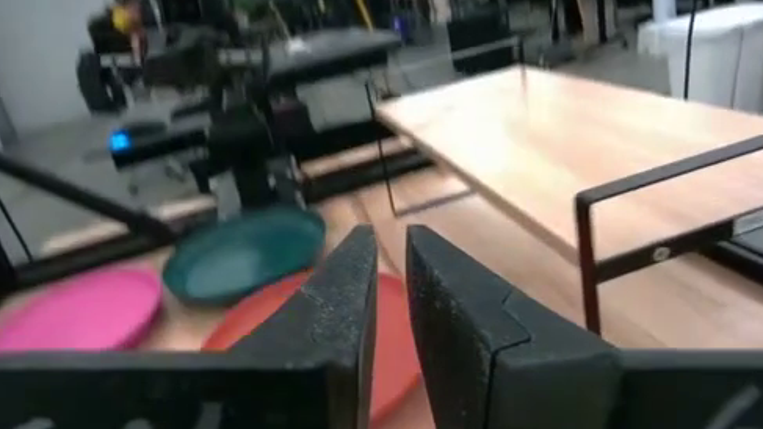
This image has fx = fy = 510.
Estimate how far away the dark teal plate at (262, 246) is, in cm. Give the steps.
Physical size ≈ 18.9 cm
Edge pixels: (169, 290), (321, 218)
Size in the image = √((321 − 169)² + (290 − 218)²) = 168 px
Distance from the camera = focal length × physical size / size in the image = 510 × 18.9 / 168 = 57.4 cm
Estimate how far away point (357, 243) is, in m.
0.096
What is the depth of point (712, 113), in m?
0.358
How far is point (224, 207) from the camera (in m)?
0.715
